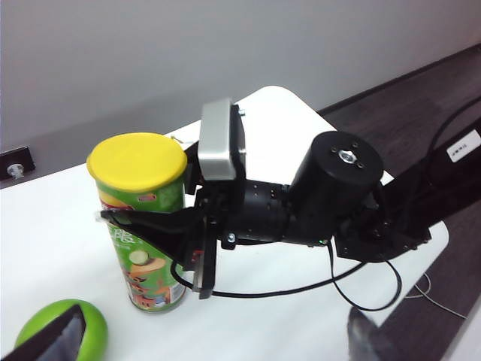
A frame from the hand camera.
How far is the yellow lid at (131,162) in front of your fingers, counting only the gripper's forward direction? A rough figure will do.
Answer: Around 18cm forward.
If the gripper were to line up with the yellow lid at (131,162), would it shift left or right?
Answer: From what I can see, left.
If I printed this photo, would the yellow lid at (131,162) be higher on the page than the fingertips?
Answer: Yes.
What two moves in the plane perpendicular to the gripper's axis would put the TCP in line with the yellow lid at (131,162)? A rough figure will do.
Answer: The gripper should go 8cm left and 4cm down.
